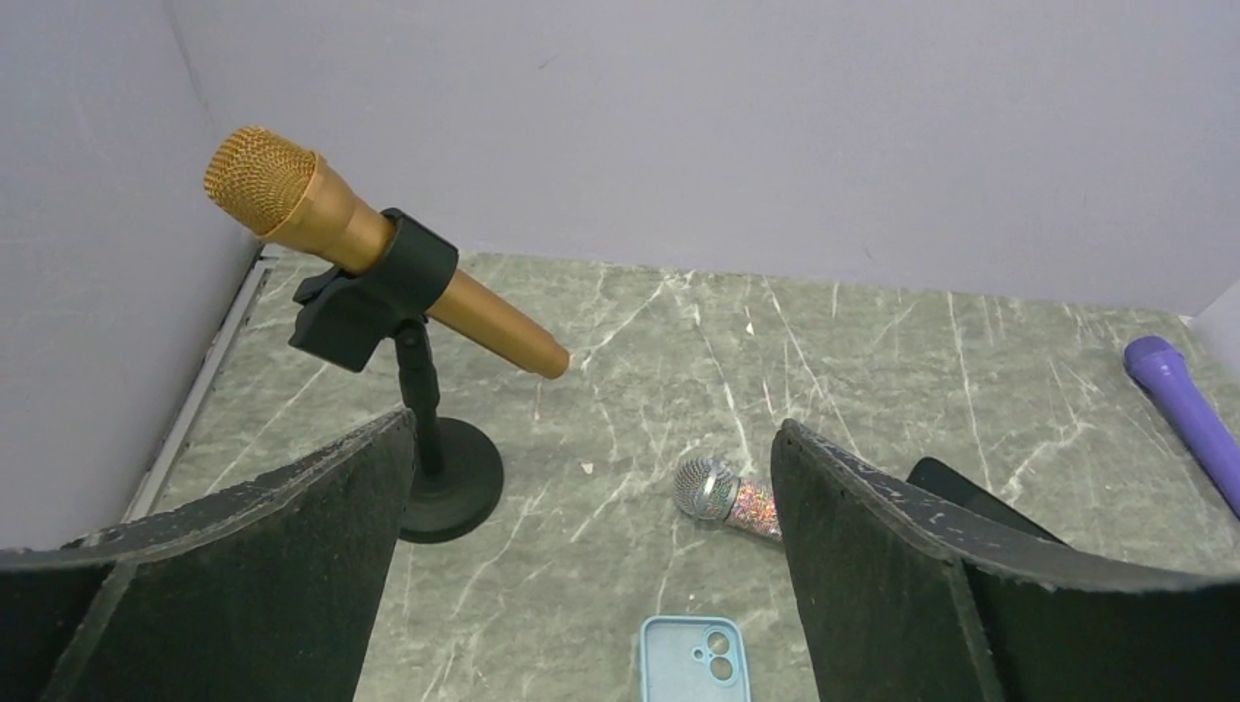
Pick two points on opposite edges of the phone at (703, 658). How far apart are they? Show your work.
Real size ≈ 7.6 cm
Opposite edges: (641, 658), (745, 658)
Size in pixels = 745 - 641 = 104 px
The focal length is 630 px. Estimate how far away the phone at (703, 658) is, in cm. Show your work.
Distance from the camera = focal length * real size / size in pixels = 630 * 7.6 / 104 = 46.0 cm
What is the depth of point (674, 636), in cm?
45.9
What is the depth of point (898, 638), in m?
0.08
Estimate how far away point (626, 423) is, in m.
0.58
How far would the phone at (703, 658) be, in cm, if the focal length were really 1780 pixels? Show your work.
Distance from the camera = focal length * real size / size in pixels = 1780 * 7.6 / 104 = 130.1 cm
